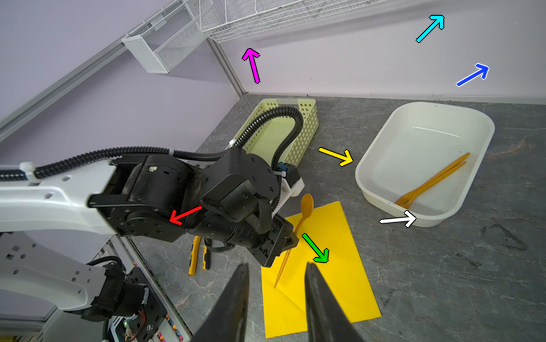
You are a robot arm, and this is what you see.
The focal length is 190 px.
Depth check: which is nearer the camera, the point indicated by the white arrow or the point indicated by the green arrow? the point indicated by the white arrow
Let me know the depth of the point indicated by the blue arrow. around 42.1 cm
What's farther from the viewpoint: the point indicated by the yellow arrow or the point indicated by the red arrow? the point indicated by the yellow arrow
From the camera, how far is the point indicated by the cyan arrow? around 40.5 cm
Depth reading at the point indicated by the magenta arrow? around 74.9 cm
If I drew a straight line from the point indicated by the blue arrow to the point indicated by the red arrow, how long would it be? around 66.3 cm
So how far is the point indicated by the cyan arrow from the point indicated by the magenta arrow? around 58.3 cm
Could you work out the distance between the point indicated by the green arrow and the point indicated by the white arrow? around 17.0 cm
